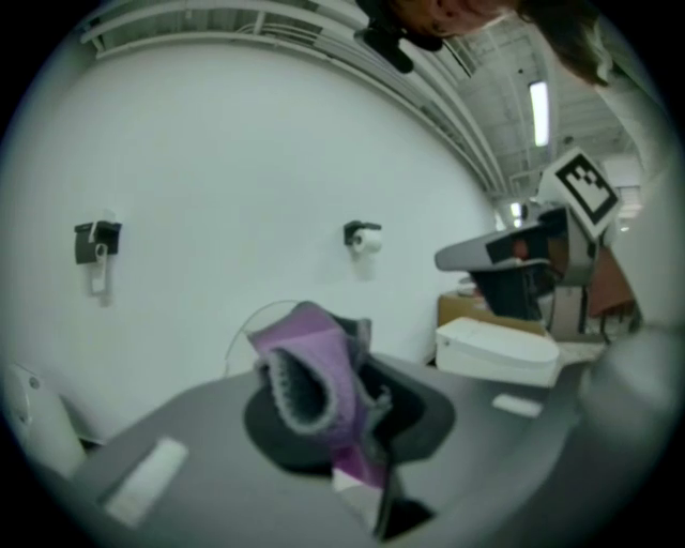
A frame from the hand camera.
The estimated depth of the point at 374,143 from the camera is 87.7 centimeters.
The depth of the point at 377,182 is 87.1 centimeters.
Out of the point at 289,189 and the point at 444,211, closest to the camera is the point at 289,189.
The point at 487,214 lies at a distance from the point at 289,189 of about 382.5 centimeters.
